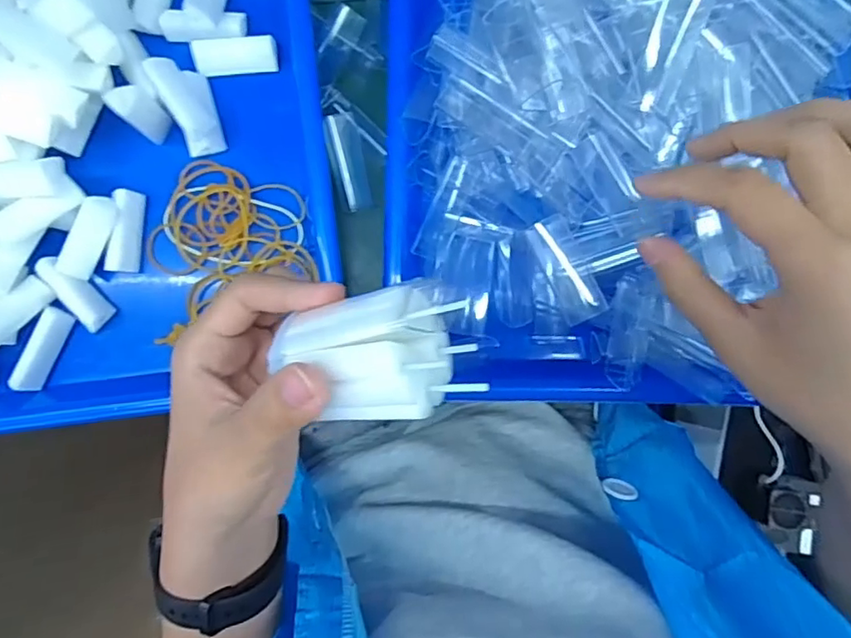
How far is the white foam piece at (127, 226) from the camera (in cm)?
32.1
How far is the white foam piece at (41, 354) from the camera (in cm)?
32.0
